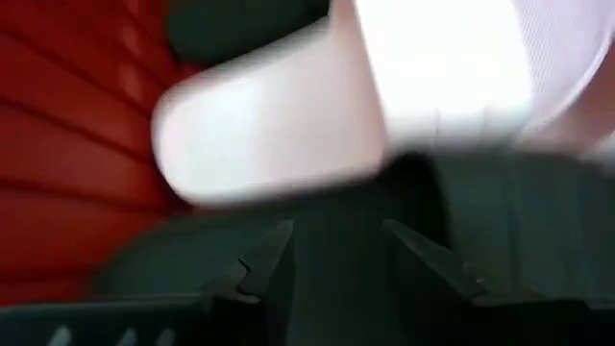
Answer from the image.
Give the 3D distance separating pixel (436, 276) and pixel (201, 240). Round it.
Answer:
5 inches
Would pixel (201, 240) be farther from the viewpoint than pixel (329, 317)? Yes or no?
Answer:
yes
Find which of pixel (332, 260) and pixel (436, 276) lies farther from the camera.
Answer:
pixel (332, 260)
